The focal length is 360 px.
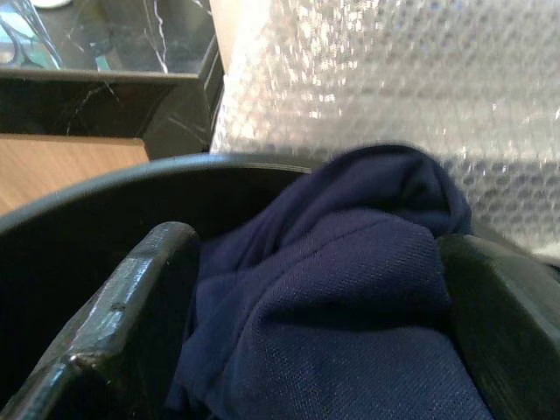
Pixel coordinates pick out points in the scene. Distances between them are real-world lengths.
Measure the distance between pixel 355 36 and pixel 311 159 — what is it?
0.058m

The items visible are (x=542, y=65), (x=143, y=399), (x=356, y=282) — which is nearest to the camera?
(x=143, y=399)

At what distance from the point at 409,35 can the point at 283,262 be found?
0.384 feet

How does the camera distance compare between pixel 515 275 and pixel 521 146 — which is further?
pixel 521 146

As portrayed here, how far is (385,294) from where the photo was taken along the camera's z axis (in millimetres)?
87

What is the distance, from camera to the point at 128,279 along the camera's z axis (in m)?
0.068

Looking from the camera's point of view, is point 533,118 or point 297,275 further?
point 533,118

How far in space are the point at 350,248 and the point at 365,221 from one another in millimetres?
11

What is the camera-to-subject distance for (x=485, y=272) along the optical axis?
77mm

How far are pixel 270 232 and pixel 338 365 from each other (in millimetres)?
67

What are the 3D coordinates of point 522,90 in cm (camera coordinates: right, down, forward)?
(11.0, -5.5, 16.3)

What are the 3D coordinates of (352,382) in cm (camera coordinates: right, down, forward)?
(1.6, 4.0, 8.2)

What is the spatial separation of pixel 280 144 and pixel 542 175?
5.40 inches

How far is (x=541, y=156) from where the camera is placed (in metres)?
0.178

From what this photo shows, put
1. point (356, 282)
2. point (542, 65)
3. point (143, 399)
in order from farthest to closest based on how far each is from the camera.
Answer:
point (542, 65) > point (356, 282) > point (143, 399)

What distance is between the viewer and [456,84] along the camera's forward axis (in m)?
0.165

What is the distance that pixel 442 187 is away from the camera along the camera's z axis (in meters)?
0.128

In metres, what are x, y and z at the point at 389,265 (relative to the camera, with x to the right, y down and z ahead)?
(0.026, 0.013, 0.086)

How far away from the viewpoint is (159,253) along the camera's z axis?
7.7cm

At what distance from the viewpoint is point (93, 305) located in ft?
0.208

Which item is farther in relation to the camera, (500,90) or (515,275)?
(500,90)

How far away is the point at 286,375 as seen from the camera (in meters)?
0.088
